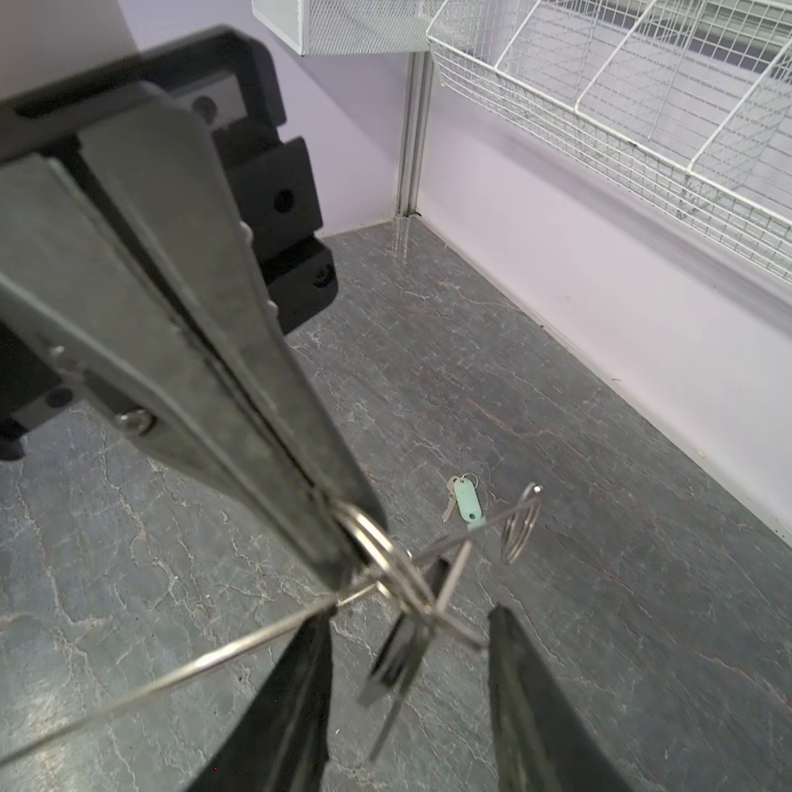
the pale green-tagged key at x=466, y=499 side-to-side offset (centimetres): 6.2 right
viewer distance to the pale green-tagged key at x=466, y=499 (centimetres): 47.8
